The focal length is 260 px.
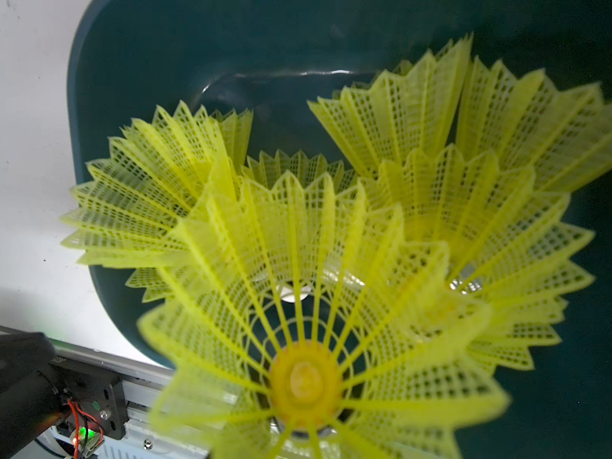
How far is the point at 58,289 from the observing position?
249 millimetres

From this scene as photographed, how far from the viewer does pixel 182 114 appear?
0.396 feet

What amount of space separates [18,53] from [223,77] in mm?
196

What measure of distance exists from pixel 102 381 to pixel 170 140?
0.839 ft

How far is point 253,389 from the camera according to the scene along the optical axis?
7.5 cm

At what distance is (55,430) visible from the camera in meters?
0.296

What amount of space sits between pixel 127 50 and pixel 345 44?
0.104 meters

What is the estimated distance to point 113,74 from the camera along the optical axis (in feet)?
0.396

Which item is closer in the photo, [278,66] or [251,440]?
[251,440]

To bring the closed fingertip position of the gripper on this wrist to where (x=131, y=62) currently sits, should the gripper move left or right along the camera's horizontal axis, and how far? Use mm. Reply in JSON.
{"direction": "left", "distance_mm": 83}

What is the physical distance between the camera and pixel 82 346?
25.7cm

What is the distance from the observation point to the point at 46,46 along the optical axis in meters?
0.193

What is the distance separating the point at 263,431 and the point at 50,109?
280 mm

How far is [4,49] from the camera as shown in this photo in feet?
0.675

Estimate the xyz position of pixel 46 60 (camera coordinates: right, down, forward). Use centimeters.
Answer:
(-20.5, -12.4, 19.7)

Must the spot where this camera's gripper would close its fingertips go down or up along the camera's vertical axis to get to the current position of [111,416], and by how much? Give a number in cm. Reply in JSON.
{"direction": "down", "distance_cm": 12.3}

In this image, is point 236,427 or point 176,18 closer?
point 236,427

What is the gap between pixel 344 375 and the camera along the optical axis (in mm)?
81

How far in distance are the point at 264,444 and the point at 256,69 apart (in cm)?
16.1

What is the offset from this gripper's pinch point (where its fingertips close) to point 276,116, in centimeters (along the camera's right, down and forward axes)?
(-1.6, -11.3, 5.7)

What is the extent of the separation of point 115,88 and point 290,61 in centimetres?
9.0

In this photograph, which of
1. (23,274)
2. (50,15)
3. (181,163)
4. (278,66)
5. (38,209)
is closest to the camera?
(181,163)

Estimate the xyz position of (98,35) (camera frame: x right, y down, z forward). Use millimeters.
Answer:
(-89, -77, 107)

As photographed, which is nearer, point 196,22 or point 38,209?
point 196,22

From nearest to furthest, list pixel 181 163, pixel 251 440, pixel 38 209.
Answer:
pixel 251 440 < pixel 181 163 < pixel 38 209

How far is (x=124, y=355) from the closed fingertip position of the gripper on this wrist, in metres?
0.232

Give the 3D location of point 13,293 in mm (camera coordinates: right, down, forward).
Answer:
(-318, 65, 272)
